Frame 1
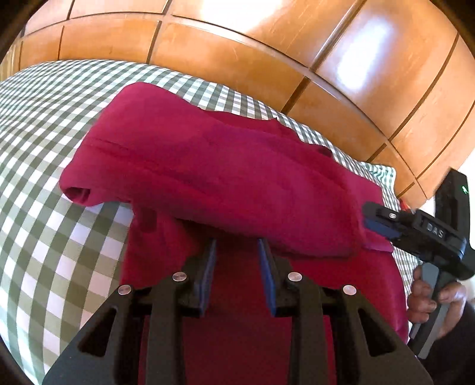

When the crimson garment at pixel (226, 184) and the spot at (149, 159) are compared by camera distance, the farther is the crimson garment at pixel (226, 184).
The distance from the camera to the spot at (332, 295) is 2.6in.
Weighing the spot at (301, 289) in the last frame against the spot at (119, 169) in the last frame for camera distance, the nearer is the spot at (301, 289) in the last frame.
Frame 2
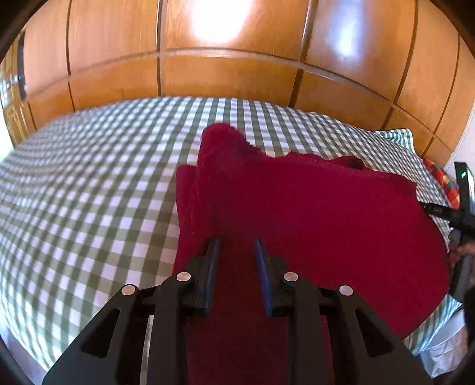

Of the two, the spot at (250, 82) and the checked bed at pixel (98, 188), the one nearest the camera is the checked bed at pixel (98, 188).
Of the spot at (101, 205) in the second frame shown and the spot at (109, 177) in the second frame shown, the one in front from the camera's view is the spot at (101, 205) in the second frame shown.
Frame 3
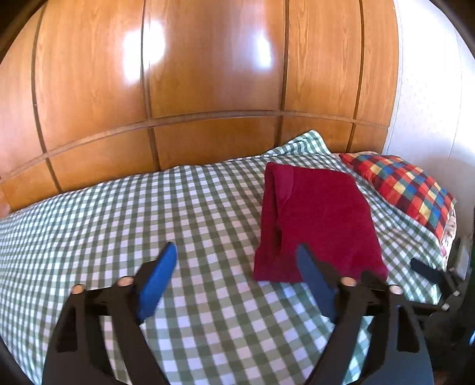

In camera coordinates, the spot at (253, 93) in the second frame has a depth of 18.3in.
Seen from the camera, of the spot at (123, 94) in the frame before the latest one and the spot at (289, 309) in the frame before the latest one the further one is the spot at (123, 94) in the frame before the latest one.
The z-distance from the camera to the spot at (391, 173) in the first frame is 22.2in.
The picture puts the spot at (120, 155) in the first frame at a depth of 3.9in.
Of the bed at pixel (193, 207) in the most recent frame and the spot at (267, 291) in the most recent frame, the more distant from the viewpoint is the bed at pixel (193, 207) in the most recent frame.
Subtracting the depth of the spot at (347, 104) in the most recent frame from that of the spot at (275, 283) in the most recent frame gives -12.3in.
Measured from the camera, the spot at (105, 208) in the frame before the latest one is 7.0in away.
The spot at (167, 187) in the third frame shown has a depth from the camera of 16.2in.
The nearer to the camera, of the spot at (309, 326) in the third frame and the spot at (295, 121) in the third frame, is the spot at (309, 326) in the third frame.
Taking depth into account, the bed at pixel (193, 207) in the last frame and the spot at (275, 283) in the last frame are 8.6in apart.
